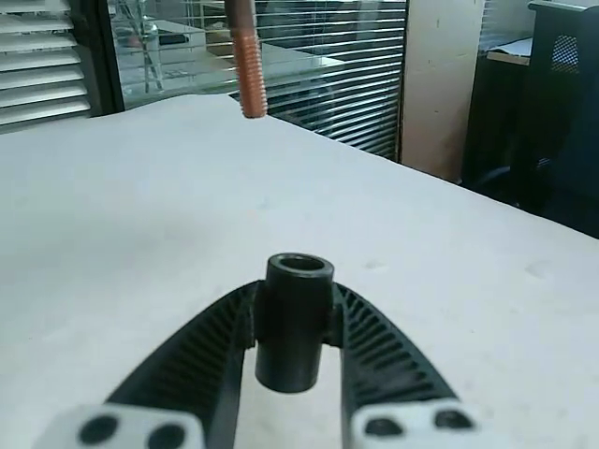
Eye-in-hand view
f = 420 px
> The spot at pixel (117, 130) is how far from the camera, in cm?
About 59.5 cm
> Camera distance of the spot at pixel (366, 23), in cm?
About 112.4 cm
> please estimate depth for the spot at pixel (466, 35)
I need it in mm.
About 1410 mm
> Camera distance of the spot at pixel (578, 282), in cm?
About 35.3 cm
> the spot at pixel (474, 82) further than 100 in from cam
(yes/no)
No
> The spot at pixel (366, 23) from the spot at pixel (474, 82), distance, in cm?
About 66.1 cm
